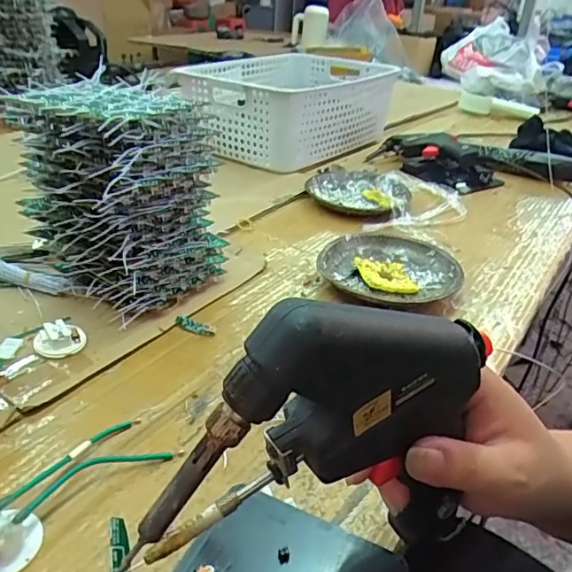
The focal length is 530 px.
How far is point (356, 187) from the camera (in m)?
0.768
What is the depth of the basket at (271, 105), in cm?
96.4
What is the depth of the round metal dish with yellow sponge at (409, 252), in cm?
57.4
